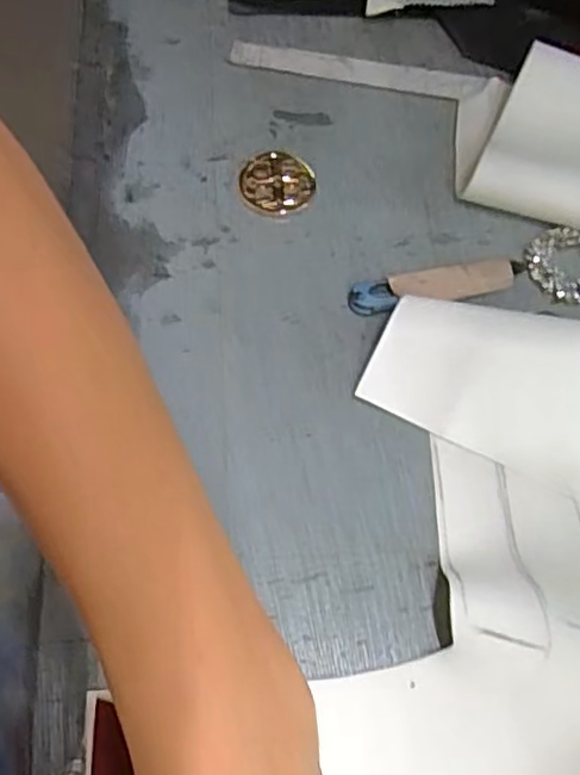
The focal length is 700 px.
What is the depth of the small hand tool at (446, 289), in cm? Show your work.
Edges: (347, 302), (522, 271)
True size parallel to the image plane ≈ 9.9 cm
Apparent size = √((522 - 347)² + (302 - 271)²) = 178 px
Distance from the camera = focal length · true size / apparent size = 700 · 9.9 / 178 = 38.9 cm
